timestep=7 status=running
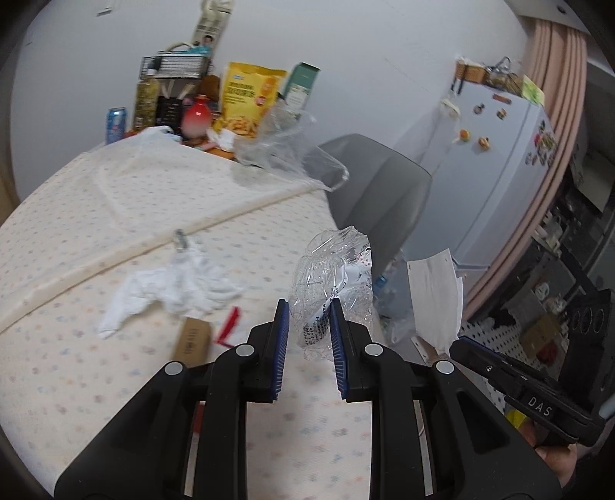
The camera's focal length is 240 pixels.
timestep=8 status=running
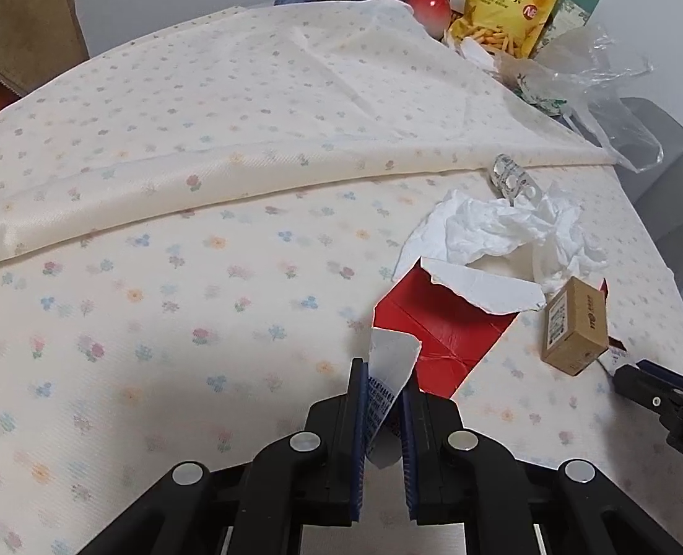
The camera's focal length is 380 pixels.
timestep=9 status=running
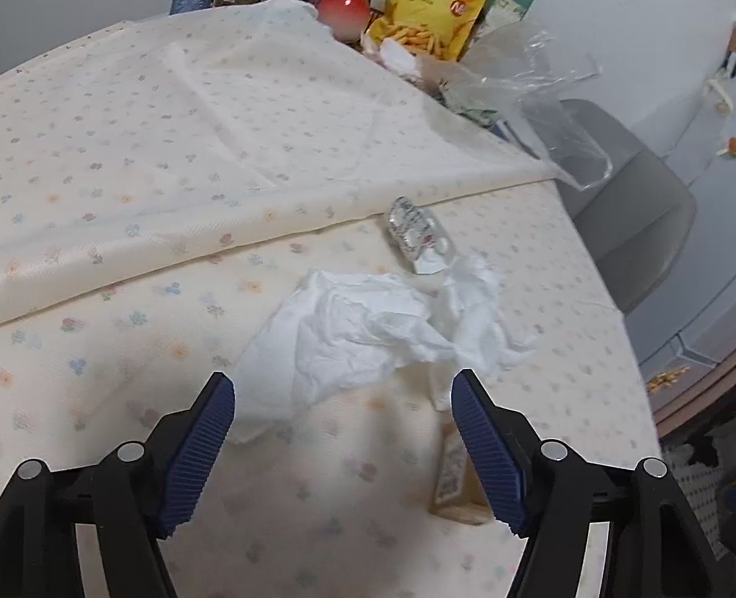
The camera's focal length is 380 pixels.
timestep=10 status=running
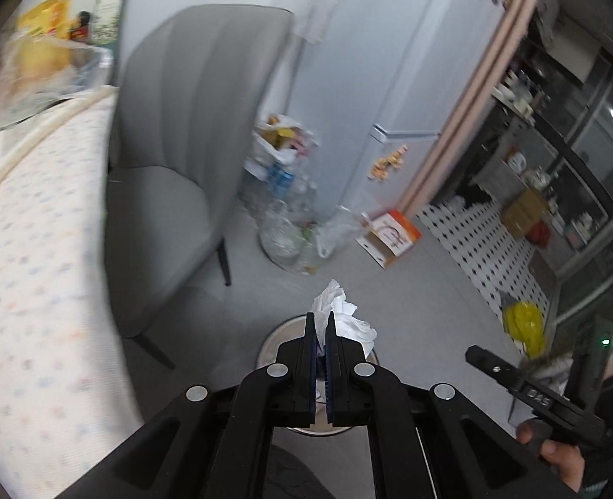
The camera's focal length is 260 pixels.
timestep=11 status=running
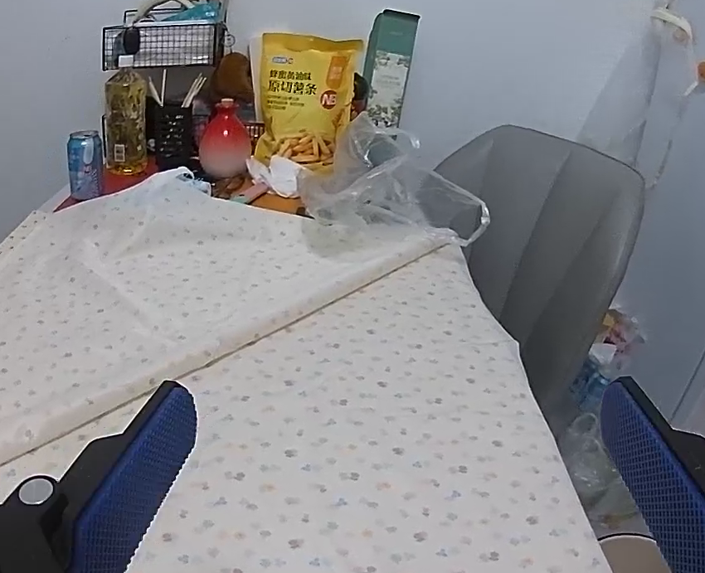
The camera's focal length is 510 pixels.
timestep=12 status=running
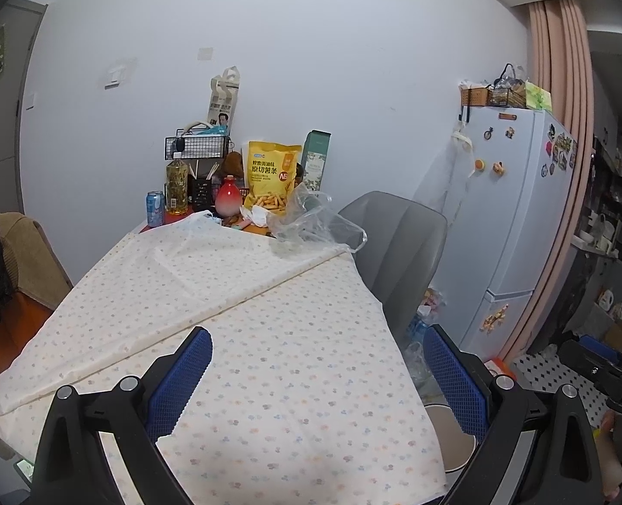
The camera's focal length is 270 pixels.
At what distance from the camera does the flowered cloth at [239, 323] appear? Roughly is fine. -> 44 cm
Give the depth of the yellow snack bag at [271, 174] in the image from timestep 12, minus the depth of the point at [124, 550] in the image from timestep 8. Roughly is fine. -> 89 cm
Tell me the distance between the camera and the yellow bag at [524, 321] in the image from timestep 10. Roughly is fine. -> 108 cm
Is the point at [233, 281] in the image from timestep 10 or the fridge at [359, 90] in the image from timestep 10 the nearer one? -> the fridge at [359, 90] in the image from timestep 10
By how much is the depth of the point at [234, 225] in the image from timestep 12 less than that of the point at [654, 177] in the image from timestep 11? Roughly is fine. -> 28 cm
